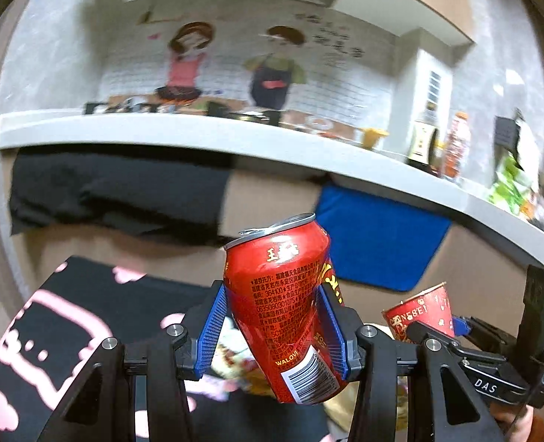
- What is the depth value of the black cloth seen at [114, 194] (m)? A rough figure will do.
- The black cloth seen at [114, 194] is at a depth of 0.34 m.
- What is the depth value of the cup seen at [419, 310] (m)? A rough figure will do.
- The cup seen at [419, 310] is at a depth of 0.16 m.
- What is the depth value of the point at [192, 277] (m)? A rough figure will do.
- The point at [192, 277] is at a depth of 0.46 m.
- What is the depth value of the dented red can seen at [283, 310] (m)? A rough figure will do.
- The dented red can seen at [283, 310] is at a depth of 0.09 m.
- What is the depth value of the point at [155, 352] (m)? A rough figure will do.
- The point at [155, 352] is at a depth of 0.06 m.
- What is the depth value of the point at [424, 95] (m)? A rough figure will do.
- The point at [424, 95] is at a depth of 0.67 m.
